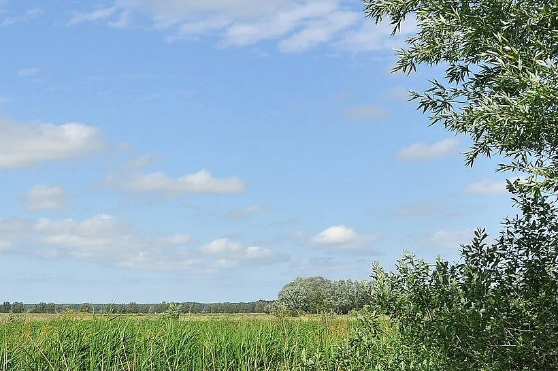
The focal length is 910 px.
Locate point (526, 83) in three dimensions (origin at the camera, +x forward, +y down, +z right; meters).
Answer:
(6.58, -0.68, 1.64)

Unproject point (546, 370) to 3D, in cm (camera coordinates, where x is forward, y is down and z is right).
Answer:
(669, 130, 183)

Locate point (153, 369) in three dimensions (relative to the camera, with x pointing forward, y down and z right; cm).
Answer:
(1074, 221, -150)

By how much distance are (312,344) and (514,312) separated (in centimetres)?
616

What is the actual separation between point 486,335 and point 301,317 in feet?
42.5

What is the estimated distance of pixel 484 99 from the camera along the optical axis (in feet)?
21.7

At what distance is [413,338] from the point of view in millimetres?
7641

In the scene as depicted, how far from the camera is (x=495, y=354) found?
6.80 m

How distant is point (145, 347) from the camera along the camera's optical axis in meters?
12.2

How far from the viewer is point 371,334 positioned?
9.17 metres

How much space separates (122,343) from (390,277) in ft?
16.9

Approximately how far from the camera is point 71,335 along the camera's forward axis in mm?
12862

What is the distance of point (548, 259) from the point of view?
731 cm

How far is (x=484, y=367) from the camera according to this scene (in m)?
6.81

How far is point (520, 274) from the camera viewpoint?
738 centimetres

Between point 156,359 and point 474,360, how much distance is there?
5.61 metres
